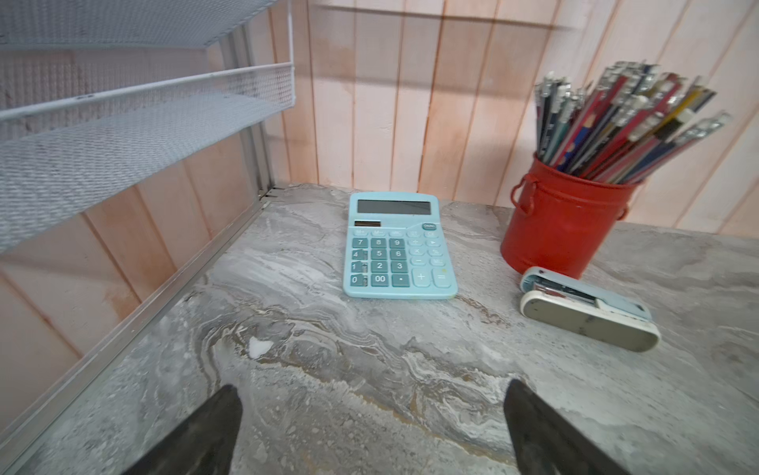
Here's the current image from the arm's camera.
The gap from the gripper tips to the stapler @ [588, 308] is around 23.0 centimetres.
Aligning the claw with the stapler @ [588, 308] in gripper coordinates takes 18.7 centimetres right and 6.3 centimetres down.
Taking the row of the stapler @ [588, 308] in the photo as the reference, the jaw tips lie below it.
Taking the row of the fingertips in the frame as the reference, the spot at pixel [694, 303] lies above it.
